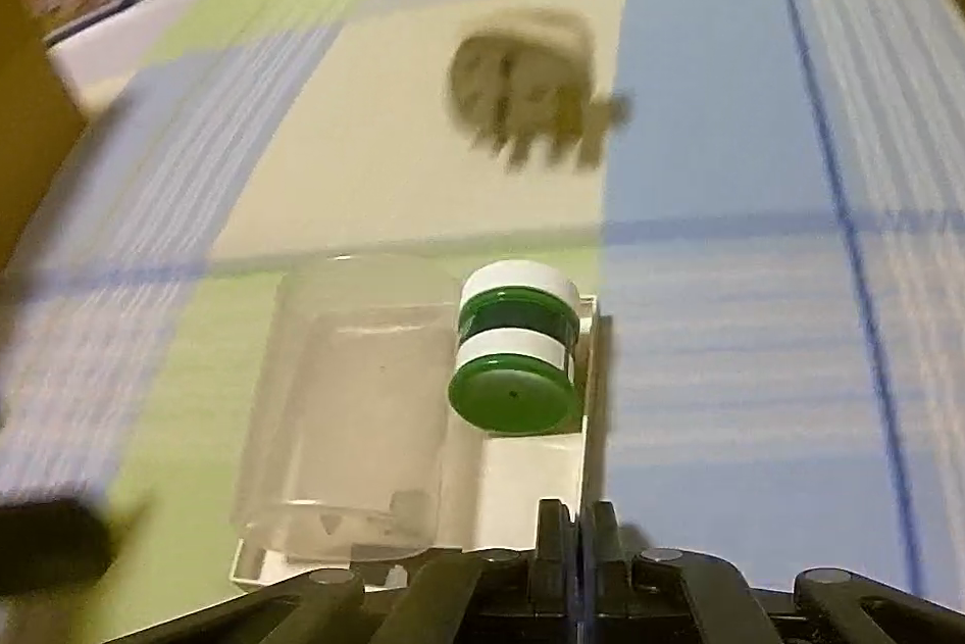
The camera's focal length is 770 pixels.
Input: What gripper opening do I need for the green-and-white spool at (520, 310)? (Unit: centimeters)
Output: 2.4 centimeters
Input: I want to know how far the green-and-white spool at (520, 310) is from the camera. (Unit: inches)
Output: 6.2 inches
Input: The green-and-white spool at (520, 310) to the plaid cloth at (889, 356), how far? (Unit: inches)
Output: 4.0 inches
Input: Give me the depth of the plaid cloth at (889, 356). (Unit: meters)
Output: 0.191 meters
